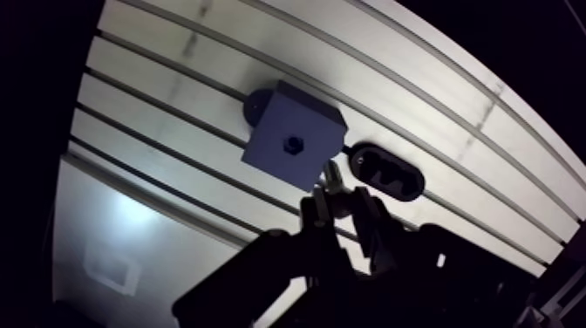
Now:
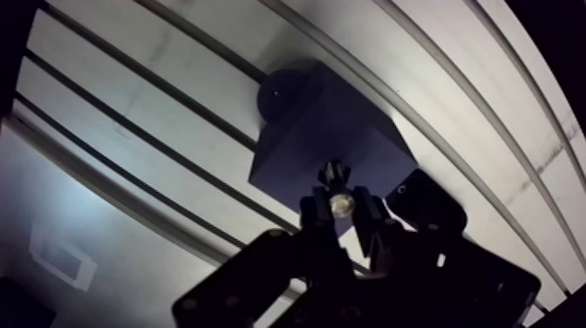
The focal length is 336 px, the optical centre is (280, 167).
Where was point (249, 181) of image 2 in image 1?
[241, 160]
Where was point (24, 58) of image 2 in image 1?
[76, 109]
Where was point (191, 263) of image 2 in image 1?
[219, 249]
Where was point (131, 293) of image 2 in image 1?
[171, 289]
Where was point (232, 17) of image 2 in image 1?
[218, 61]
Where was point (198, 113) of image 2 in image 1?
[206, 130]
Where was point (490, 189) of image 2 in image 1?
[438, 150]
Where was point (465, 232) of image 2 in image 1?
[427, 189]
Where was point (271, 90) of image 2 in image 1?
[251, 105]
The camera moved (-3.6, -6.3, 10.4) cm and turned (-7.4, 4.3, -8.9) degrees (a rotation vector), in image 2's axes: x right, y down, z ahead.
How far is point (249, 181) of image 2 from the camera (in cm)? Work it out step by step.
Match in image 1: (241, 160)
Lens distortion: small
With the camera's turn undone = (241, 160) rotated by (7.4, -4.3, 8.9) degrees = (220, 108)
Disparity in y = 108 - 181 = -73 px
Pixels from centre = 108 - 167 = -59 px
Depth = (focal length * move down - pixels from centre * move ahead) / disparity = (336 * (-6.3) - (-59) * 10.4) / (-73) = (-2116.8 - (-613.6)) / (-73) = -1503.2 / (-73) = 20.6 cm
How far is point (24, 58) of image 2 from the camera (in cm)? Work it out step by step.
Match in image 1: (76, 109)
Lens distortion: too large to triangulate
Depth by eye ~ 23.3 cm
